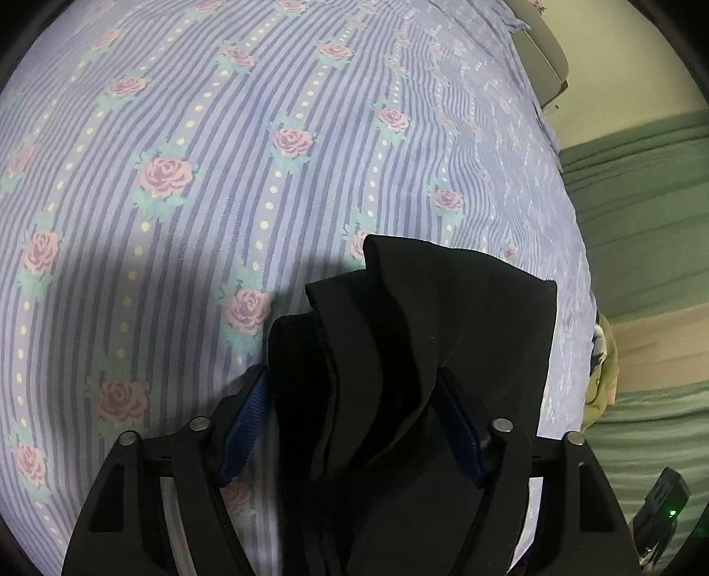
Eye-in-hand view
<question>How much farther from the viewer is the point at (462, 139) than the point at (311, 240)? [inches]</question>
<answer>3.1 inches farther.</answer>
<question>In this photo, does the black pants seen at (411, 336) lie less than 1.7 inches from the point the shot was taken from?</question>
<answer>no</answer>
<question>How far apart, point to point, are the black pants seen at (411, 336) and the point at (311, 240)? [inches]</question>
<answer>Just about 2.2 inches.</answer>
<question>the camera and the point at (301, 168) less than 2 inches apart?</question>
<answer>no</answer>
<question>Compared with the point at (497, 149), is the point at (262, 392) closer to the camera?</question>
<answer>yes</answer>
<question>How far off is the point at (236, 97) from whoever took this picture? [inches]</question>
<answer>Depth: 3.6 inches.</answer>
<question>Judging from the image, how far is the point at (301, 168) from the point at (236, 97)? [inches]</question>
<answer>They're about 2.0 inches apart.</answer>
